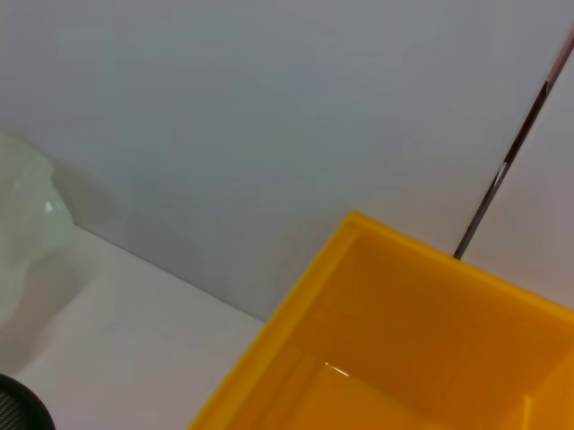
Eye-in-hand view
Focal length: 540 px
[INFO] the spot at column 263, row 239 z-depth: 35 cm
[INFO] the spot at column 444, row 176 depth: 28 cm
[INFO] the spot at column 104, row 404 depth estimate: 31 cm
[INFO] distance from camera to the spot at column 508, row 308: 29 cm
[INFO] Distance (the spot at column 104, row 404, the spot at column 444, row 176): 23 cm
